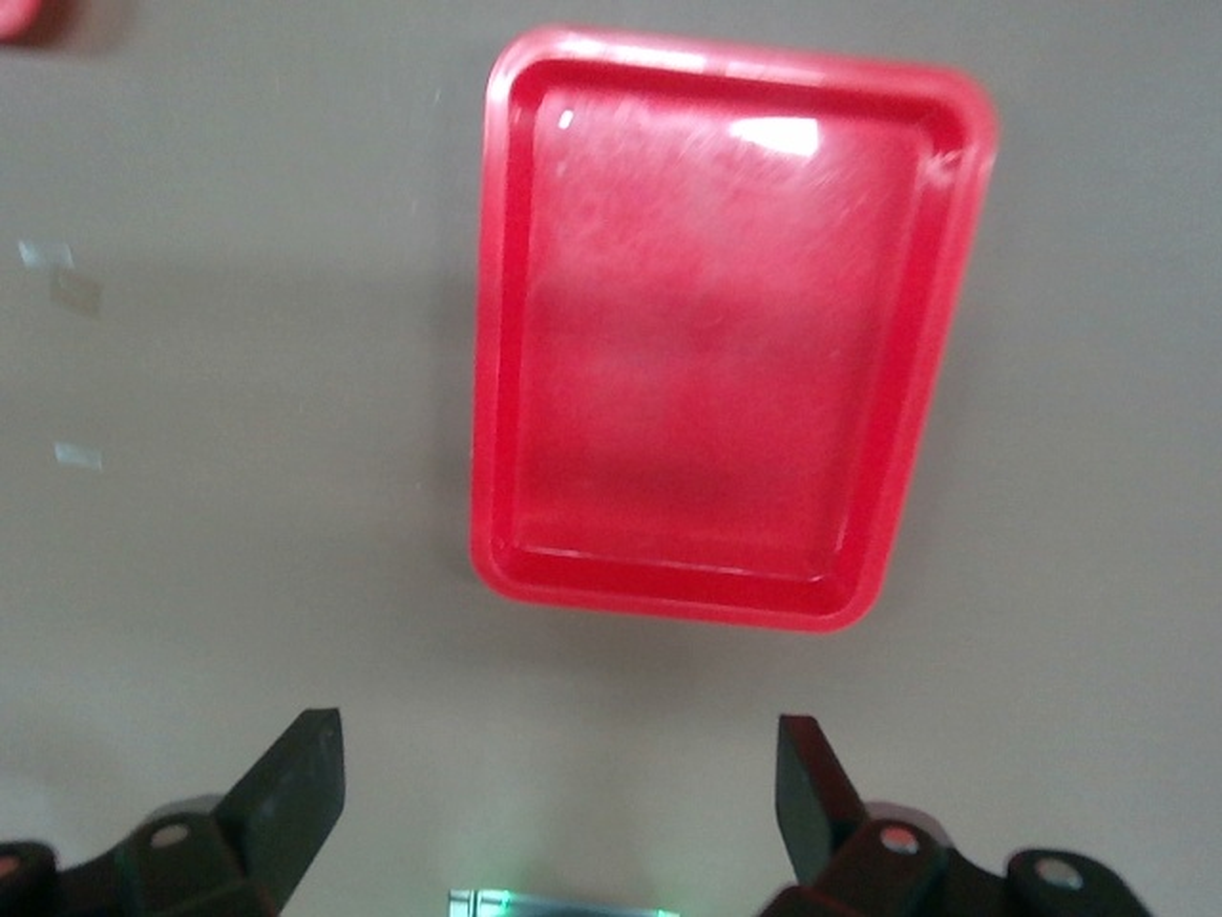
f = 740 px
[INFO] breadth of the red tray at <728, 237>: 0.263m
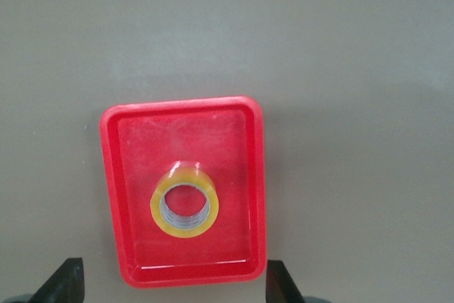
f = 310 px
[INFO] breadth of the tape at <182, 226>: 0.112m
